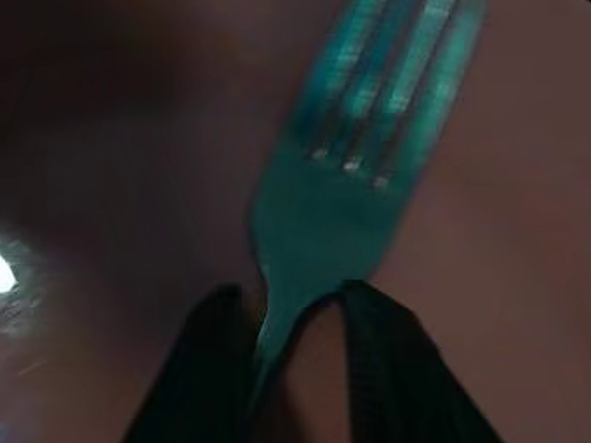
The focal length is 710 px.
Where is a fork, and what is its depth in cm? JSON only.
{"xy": [358, 138], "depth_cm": 11.2}
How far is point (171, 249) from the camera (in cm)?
11.1
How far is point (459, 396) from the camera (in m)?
0.08
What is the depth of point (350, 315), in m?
0.10
